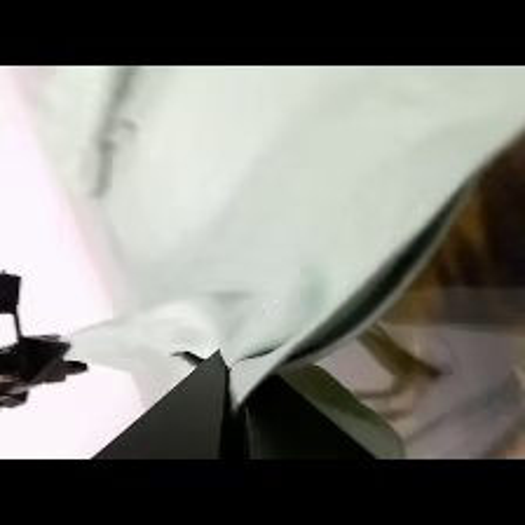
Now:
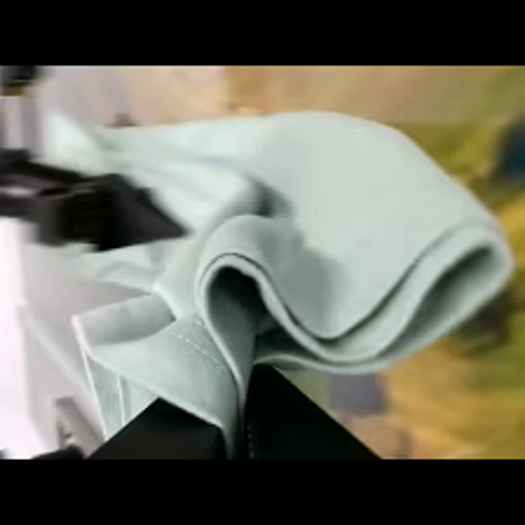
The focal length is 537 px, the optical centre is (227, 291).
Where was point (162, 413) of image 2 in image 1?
on the gripper
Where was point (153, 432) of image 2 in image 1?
on the gripper
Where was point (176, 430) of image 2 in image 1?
on the gripper
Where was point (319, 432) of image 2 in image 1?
on the gripper
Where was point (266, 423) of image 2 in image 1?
on the gripper
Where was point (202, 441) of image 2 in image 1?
on the gripper
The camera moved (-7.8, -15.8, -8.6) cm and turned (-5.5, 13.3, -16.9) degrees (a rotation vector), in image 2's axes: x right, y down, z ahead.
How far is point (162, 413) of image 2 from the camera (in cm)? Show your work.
Match in image 1: it moves with the camera, so can't triangulate
Estimated depth: about 14.0 cm
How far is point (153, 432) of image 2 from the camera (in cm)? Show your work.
Match in image 1: it moves with the camera, so can't triangulate
Estimated depth: about 13.1 cm
